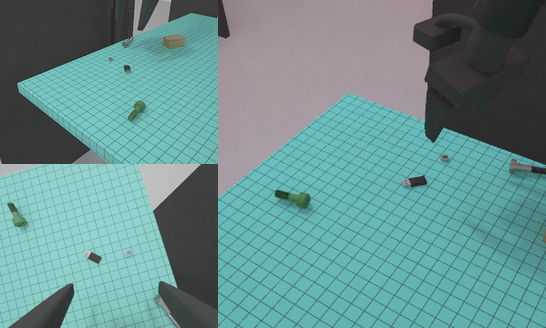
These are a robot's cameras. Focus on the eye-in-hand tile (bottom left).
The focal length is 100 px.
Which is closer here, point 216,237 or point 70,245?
point 70,245

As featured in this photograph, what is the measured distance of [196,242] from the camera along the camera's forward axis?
577mm

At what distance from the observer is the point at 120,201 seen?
226mm

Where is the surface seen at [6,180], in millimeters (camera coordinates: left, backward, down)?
(236, -236, -151)

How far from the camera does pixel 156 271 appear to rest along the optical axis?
0.217 meters

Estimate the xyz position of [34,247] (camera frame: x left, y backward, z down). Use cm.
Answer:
(16.5, -22.7, 0.3)

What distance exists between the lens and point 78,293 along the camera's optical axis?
220 millimetres

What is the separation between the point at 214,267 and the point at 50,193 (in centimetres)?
74.7

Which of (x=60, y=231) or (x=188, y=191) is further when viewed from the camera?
(x=188, y=191)

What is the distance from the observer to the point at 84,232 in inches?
8.88

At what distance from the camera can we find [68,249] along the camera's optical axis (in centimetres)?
22.5

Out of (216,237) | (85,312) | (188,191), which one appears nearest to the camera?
(85,312)

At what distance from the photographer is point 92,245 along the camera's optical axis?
0.224 metres

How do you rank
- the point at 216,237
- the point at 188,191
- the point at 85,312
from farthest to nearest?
the point at 188,191
the point at 216,237
the point at 85,312

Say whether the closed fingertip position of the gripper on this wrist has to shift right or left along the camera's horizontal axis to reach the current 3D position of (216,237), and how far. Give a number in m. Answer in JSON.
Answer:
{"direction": "right", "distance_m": 0.474}

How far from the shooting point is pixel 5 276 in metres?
0.226

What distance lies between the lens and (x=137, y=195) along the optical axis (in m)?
0.226

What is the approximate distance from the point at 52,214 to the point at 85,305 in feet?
0.694

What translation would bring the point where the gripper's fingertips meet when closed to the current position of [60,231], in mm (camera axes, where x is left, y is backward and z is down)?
(116, -114, -79)

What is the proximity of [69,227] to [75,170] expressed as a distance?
131mm

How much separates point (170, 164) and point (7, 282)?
1.664 meters

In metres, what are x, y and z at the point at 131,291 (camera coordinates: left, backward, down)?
(-0.046, -0.217, 0.096)

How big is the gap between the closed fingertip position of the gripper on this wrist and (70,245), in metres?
0.153

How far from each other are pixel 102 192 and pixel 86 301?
0.240m

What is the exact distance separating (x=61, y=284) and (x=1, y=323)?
156 millimetres

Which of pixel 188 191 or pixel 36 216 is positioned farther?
pixel 188 191

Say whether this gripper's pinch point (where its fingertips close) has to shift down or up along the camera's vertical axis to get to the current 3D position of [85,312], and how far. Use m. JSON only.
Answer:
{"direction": "down", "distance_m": 0.094}
